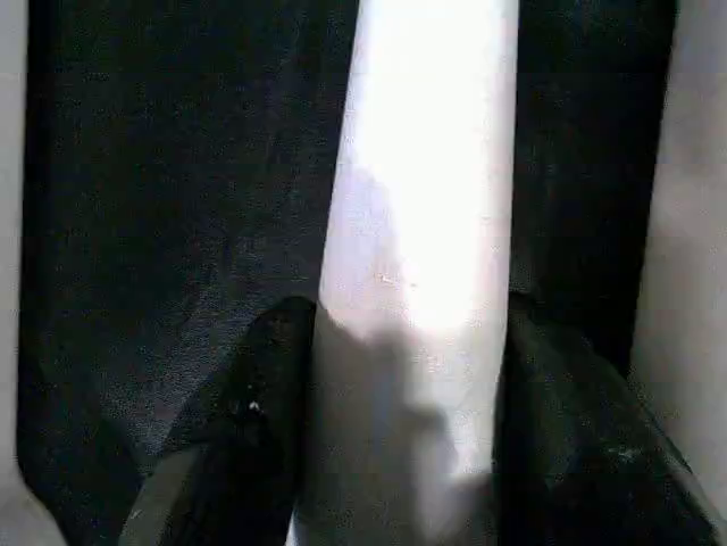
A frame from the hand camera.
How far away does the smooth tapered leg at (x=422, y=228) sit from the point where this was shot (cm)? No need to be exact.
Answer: The depth is 8cm.
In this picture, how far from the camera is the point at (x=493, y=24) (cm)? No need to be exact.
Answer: About 9cm.
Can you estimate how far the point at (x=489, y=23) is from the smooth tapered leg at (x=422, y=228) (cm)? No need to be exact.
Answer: Estimated: 4cm.
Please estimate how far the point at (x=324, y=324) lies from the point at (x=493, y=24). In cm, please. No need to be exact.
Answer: Roughly 7cm.
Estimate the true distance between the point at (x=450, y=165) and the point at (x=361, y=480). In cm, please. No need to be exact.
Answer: 6cm
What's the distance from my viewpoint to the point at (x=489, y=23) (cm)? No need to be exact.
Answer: 9cm, roughly.
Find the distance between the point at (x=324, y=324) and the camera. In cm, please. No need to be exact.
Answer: Maybe 9cm.
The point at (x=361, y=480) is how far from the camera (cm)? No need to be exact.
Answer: About 8cm.
